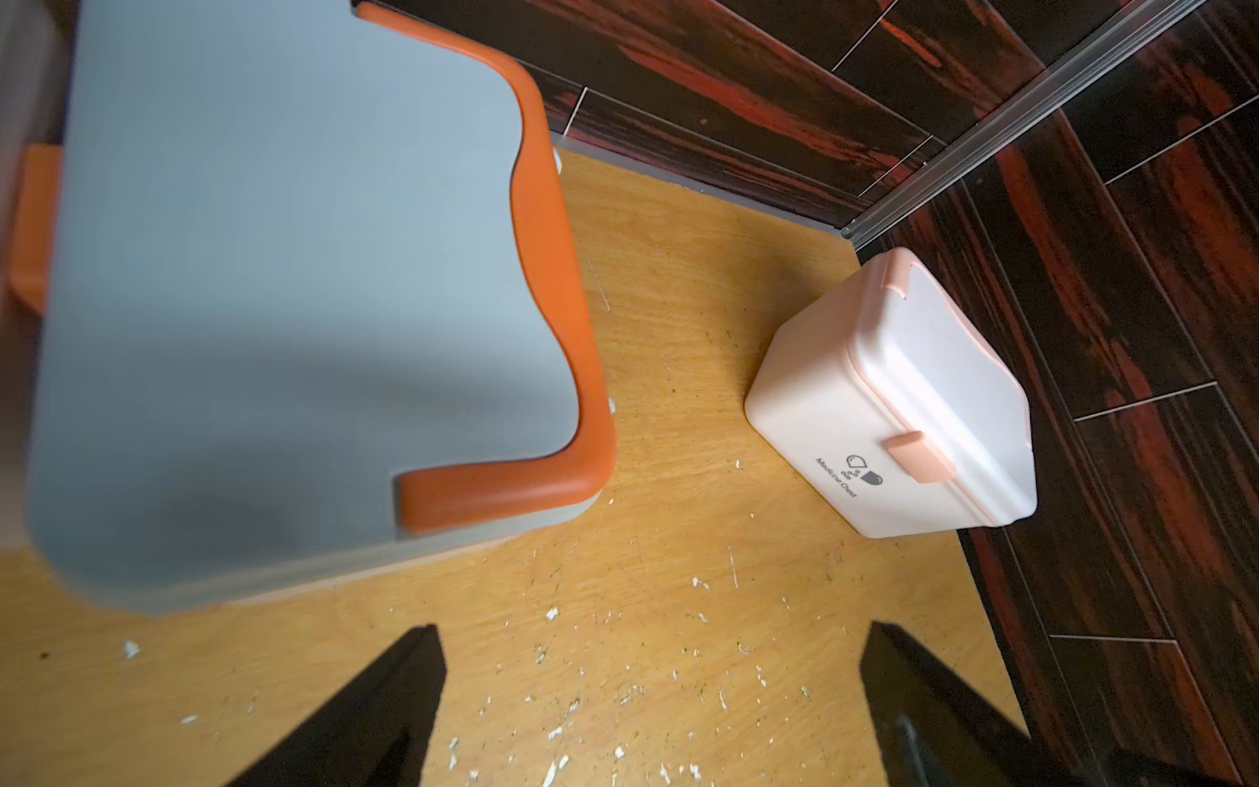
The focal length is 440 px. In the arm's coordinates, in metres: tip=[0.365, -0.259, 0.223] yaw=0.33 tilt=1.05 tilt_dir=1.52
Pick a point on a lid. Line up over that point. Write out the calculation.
Lid: pixel (938, 375)
Spot straight below the gripper: (547, 644)
Gap right in the image: about 0.294 m
Gap up in the image: about 0.171 m
Image right, in the arm's axes = (cos(yaw), sin(yaw)) = (cos(0.33), sin(0.33)) = (0.946, 0.324)
Image up, in the arm's axes = (-sin(yaw), cos(yaw)) = (-0.324, 0.946)
Move = gap right * image right + gap up * image up = 0.294 * (0.946, 0.324) + 0.171 * (-0.324, 0.946) = (0.223, 0.257) m
New position = tip + move = (0.365, -0.259) + (0.223, 0.257) = (0.588, -0.002) m
Distance to move = sqrt(0.223^2 + 0.257^2) = 0.340 m
Lined up before moving (within 0.02 m)? 0.340 >= 0.02, so no
